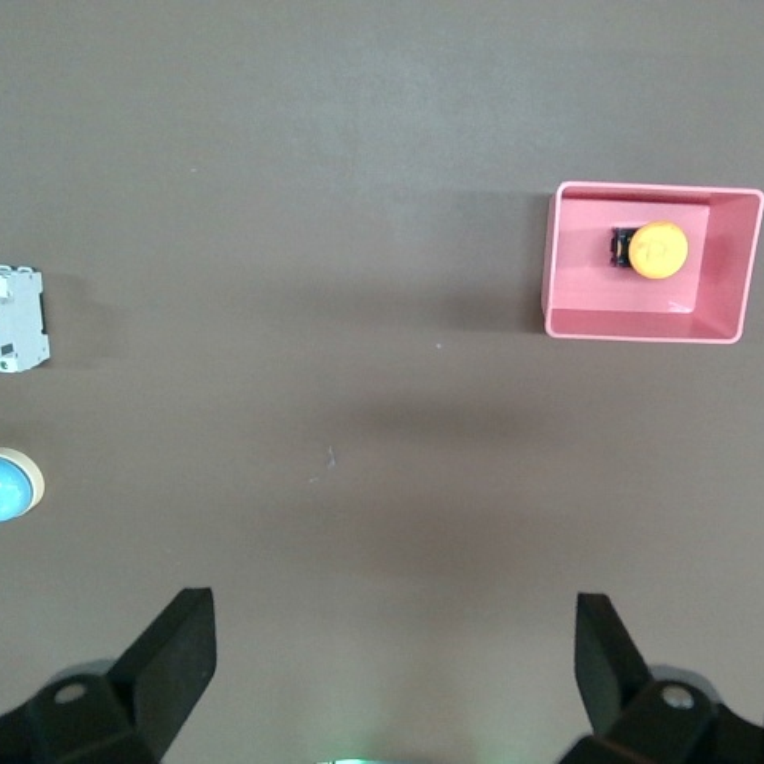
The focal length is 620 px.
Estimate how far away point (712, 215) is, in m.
0.481
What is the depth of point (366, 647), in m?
0.604
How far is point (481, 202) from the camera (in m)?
0.485
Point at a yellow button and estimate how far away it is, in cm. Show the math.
Position in the image: (658, 247)
Endpoints: (629, 249), (686, 249)
Span in pixels = 686 - 629 = 57 px
Real span ≈ 3.9 cm
Distance from the camera = focal length · real span / span in pixels = 620 · 3.9 / 57 = 42.4 cm
